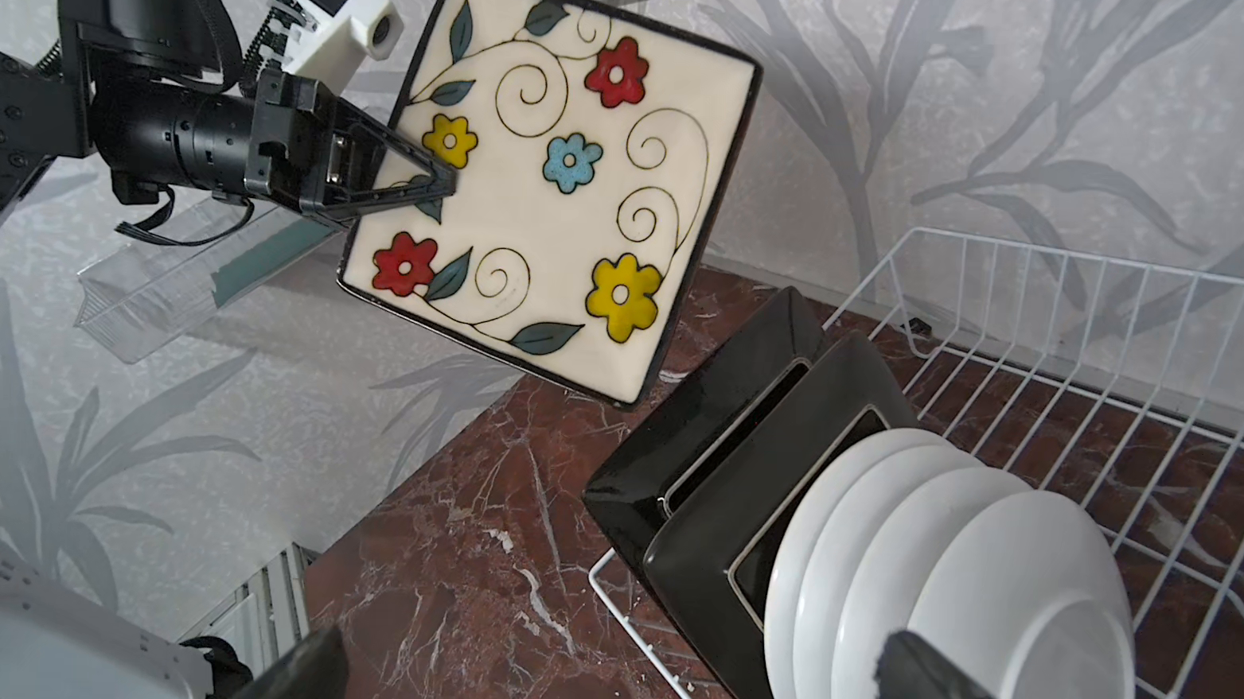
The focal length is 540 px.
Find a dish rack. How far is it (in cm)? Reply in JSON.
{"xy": [1173, 394], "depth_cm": 45.3}
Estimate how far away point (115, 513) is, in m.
0.65
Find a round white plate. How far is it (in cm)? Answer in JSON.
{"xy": [871, 450], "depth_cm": 31.9}
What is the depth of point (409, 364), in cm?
79.9
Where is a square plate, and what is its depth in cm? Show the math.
Position in the image: (584, 109)
Endpoints: (484, 352), (611, 8)
Apparent size = sqrt((611 - 484)^2 + (352 - 8)^2) = 367 px
Real size ≈ 21.4 cm
Distance = focal length * real size / apparent size = 540 * 21.4 / 367 = 31.5 cm
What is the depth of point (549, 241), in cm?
33.0
